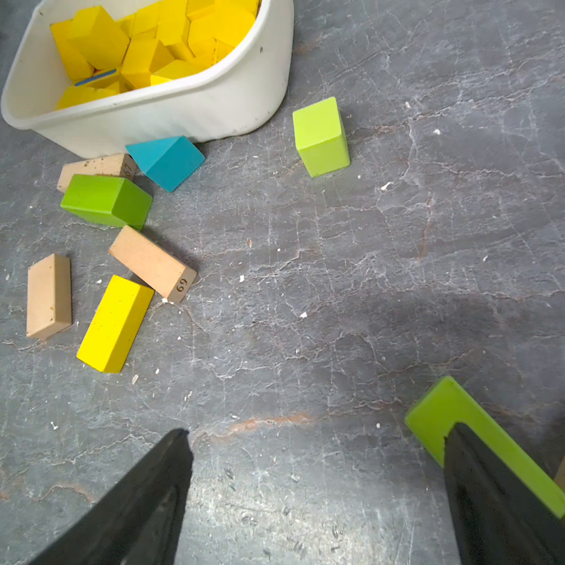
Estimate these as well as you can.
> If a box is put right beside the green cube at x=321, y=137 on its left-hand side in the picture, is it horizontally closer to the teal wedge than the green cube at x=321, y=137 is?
Yes.
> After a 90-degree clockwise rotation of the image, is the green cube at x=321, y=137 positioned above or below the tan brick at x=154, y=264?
Below.
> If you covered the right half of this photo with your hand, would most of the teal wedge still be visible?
Yes.
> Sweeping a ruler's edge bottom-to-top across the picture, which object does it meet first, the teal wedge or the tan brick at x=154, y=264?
The tan brick.
